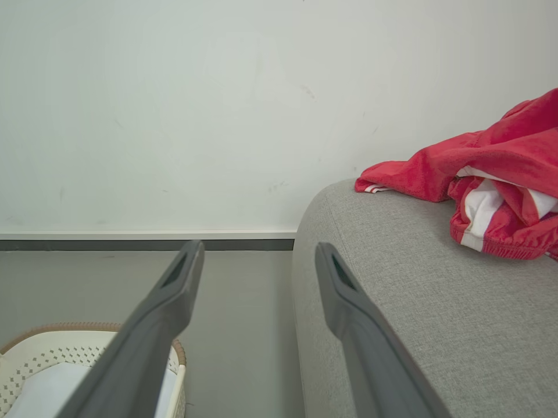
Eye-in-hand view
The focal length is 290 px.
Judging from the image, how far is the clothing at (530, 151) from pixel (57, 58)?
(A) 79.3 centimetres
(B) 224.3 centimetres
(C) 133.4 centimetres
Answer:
A
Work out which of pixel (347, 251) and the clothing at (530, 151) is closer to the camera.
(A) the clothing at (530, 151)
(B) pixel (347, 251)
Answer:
A
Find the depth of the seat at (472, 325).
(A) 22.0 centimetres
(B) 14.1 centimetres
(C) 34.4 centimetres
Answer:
A
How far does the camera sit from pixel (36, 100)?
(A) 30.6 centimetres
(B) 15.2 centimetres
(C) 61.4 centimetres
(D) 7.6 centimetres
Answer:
C
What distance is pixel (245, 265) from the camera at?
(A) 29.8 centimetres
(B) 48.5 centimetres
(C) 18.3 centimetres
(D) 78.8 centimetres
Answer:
D
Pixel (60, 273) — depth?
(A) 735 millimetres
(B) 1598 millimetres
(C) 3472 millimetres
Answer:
A
